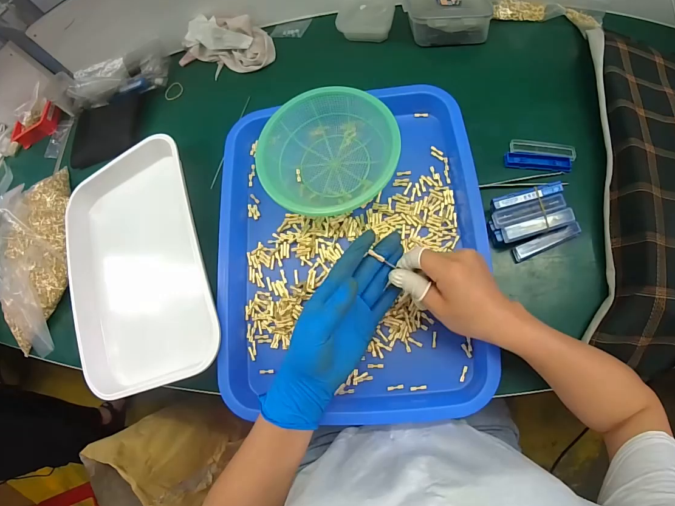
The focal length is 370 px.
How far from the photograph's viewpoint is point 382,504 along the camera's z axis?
0.231m

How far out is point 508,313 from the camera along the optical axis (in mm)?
305

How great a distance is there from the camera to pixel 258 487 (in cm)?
31.3

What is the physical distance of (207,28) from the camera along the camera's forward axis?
49.5 centimetres

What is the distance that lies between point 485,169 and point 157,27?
22.81 inches

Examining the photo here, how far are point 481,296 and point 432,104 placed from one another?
26.8cm

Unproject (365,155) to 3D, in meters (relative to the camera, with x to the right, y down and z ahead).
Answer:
(0.035, -0.119, 0.448)

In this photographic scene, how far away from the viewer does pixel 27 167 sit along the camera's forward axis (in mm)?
650

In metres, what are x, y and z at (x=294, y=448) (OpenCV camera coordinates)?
(-0.040, 0.193, 0.330)

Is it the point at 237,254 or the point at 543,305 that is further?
the point at 237,254

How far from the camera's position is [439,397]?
37.0 centimetres

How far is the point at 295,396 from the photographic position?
322mm

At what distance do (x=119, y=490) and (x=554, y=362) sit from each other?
3.503 ft

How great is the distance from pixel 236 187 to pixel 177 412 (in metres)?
0.720

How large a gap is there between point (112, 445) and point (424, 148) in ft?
2.920

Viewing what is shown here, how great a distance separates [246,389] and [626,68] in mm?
657

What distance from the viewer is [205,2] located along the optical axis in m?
0.501

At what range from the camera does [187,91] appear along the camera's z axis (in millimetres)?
558

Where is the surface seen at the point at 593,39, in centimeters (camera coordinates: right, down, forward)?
(37.7, -30.2, 37.7)
